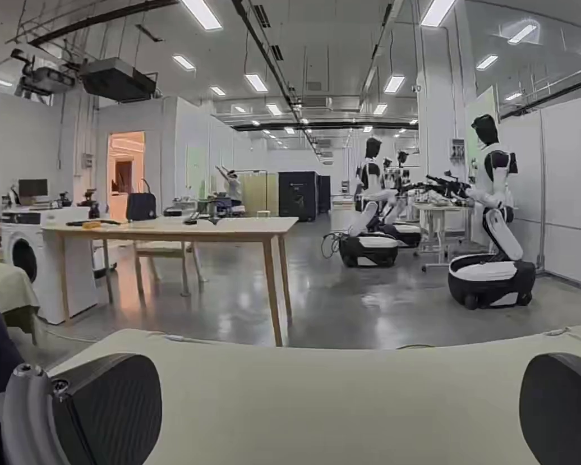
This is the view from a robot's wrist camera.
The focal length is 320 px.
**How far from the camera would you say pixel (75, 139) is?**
241.4 inches

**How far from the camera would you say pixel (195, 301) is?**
109.6 inches

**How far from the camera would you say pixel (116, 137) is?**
271.3 inches

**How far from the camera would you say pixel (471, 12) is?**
197.7 inches

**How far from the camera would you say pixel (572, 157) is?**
81.6 inches

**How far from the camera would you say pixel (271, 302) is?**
71.0 inches

